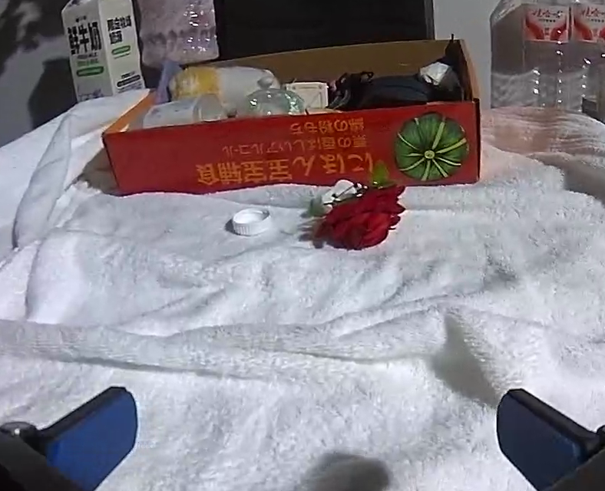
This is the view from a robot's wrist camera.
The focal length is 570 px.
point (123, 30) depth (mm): 706
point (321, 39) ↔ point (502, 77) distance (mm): 249
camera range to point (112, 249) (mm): 367
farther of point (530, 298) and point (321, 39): point (321, 39)
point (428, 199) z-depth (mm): 408
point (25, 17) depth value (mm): 897
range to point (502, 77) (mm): 705
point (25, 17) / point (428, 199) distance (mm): 862
